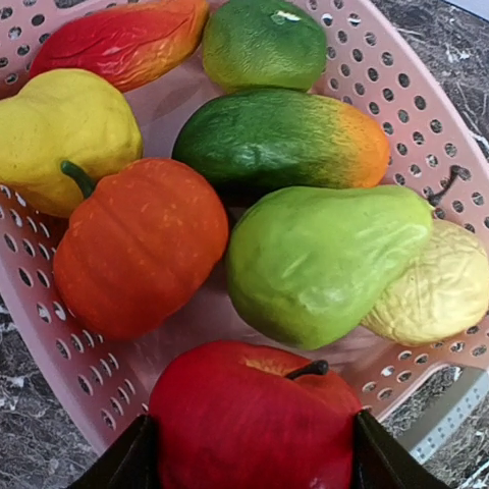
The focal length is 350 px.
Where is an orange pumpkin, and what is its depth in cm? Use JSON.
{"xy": [143, 243], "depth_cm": 11.4}
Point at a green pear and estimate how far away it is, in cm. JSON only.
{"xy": [314, 254], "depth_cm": 12.4}
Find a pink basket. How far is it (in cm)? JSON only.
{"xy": [102, 379], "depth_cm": 12.6}
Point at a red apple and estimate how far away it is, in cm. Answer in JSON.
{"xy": [241, 425], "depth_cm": 7.6}
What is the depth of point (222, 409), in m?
0.080
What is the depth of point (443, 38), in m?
0.277
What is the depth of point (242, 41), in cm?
16.5
